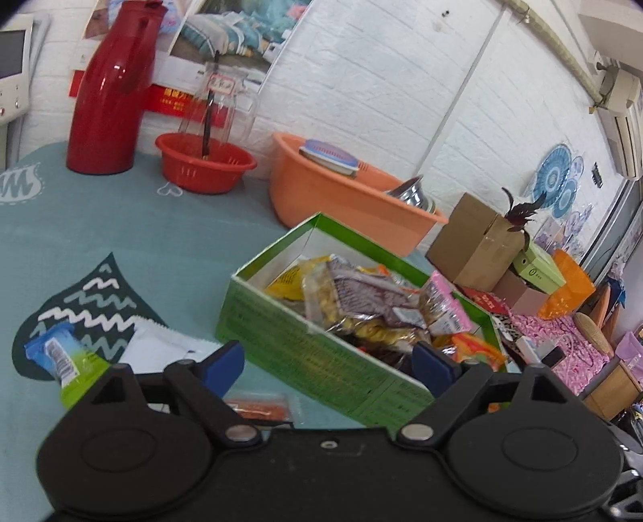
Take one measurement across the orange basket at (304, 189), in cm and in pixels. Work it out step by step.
Real size ≈ 29.0 cm
Edge pixels: (271, 172), (426, 234)
Size in pixels = √((426 - 271)² + (234 - 172)²) = 167 px
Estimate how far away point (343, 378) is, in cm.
20.9
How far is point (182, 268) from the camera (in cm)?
28.5
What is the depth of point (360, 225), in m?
0.455
